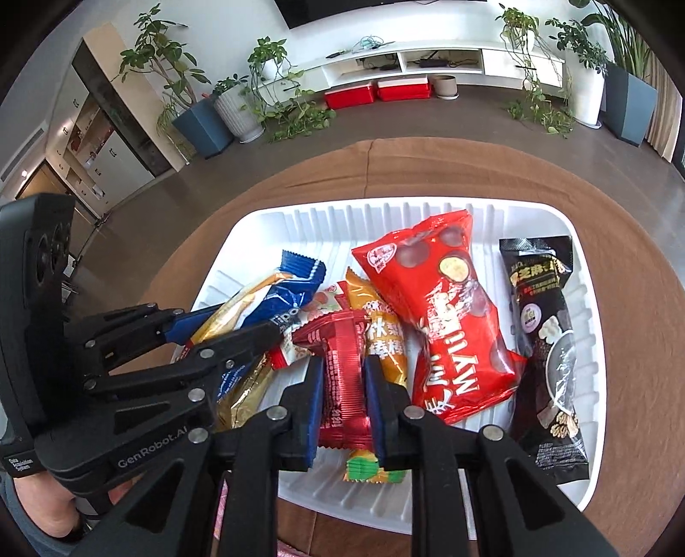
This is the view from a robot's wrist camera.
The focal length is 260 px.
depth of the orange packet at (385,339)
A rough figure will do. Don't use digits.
thirteen centimetres
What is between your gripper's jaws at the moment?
A dark red wrapped snack.
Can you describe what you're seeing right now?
I see a white tray of colorful wrapped snacks on a round, brown-covered table, with black gripper jaws reaching in and potted plants and a low white cabinet behind.
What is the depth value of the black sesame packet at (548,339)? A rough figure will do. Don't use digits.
ten centimetres
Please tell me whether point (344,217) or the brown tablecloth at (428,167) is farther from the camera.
the brown tablecloth at (428,167)
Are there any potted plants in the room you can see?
Yes, there are several potted plants in the background.
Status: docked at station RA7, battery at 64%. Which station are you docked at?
I am docked at station RA7.
